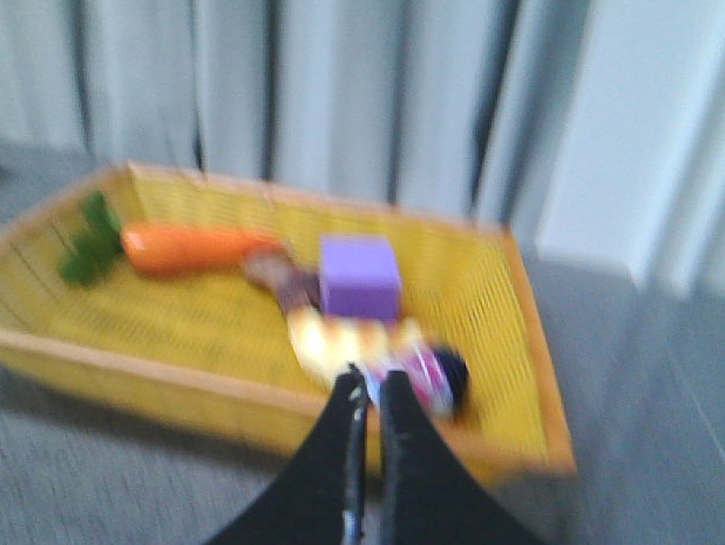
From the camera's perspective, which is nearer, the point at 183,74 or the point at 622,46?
the point at 622,46

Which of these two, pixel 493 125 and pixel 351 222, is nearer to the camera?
pixel 351 222

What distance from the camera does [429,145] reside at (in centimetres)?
68.6

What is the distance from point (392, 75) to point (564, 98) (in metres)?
0.19

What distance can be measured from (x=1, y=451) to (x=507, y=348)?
0.33 m

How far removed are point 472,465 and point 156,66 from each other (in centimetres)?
56.9

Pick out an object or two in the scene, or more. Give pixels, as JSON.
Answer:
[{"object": "yellow basket", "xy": [128, 358]}]

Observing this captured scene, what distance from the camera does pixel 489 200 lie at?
2.242ft

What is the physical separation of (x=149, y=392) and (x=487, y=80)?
0.48 m

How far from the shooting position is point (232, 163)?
2.360 ft

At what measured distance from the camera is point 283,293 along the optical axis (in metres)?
0.48

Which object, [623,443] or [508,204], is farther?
[508,204]

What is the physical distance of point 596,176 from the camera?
65.7cm

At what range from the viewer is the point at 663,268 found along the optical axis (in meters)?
0.68

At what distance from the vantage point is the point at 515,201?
700 millimetres

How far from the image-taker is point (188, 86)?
2.208 feet

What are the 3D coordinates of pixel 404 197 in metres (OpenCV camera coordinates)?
(0.053, -0.095, 0.728)

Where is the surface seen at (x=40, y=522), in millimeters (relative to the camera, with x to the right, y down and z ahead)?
(-169, 130, 308)
